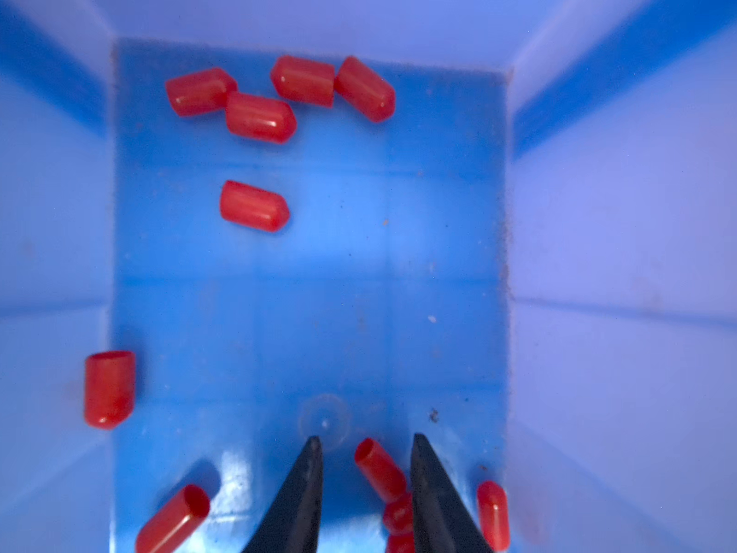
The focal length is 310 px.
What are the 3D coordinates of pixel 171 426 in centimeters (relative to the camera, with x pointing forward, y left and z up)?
(9.5, 6.0, -4.3)

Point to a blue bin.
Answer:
(661, 239)

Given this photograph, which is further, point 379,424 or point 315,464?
point 379,424

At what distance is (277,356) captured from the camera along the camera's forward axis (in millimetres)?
98

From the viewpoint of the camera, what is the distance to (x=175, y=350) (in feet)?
0.312

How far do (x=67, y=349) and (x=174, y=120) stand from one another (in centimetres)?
6.7

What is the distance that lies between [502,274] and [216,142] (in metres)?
0.102

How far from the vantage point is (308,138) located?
100 mm

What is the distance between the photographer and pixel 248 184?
0.098m

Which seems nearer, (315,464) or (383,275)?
(315,464)

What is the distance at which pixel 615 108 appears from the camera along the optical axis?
6.7cm

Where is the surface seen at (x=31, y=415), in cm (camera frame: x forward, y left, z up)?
(7.1, 7.7, -3.0)

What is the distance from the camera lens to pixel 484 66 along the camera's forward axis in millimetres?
105

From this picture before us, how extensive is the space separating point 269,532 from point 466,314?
3.04 inches

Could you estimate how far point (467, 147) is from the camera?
0.347 ft

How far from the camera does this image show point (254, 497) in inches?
3.82

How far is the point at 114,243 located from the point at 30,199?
2.3 cm
